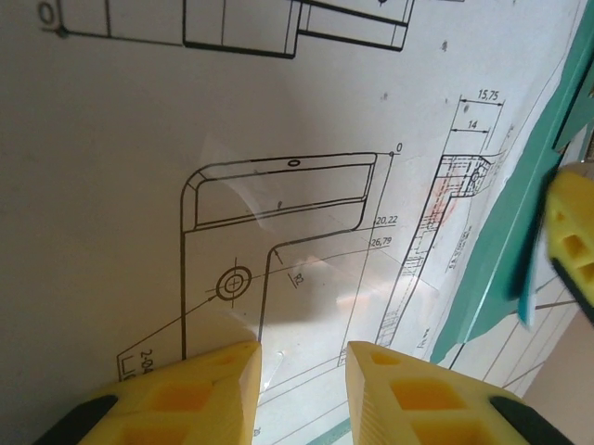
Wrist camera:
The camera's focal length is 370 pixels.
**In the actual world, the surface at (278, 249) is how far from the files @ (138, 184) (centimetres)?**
around 3.3 cm

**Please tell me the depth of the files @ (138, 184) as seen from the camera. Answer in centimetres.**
around 5.4 cm

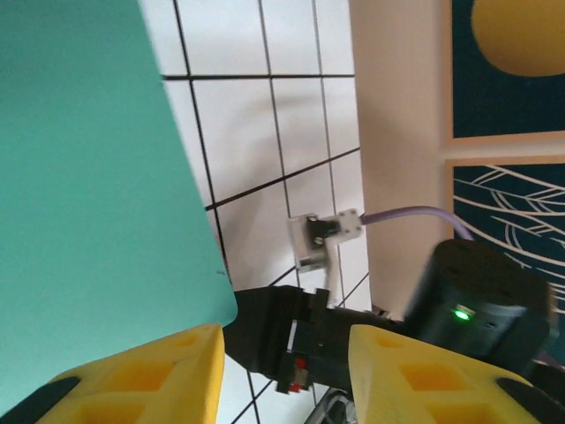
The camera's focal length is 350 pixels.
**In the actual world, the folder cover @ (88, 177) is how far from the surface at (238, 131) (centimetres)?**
around 14.1 cm

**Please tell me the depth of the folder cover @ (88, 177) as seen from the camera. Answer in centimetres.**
around 19.4 cm

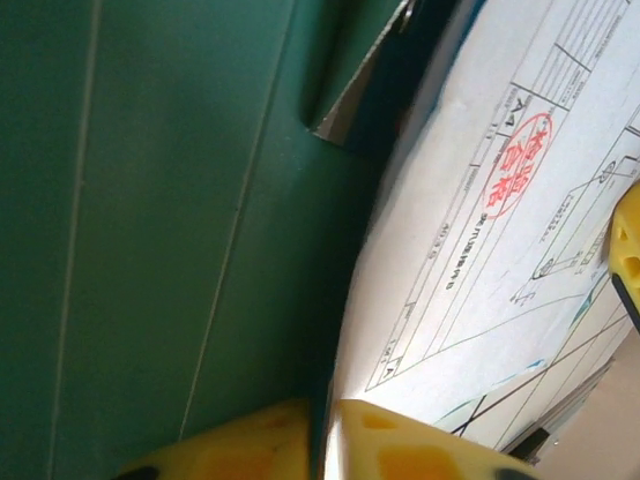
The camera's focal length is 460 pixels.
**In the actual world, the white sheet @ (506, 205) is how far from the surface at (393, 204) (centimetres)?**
around 4.6 cm

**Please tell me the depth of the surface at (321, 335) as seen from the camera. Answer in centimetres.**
around 9.3 cm

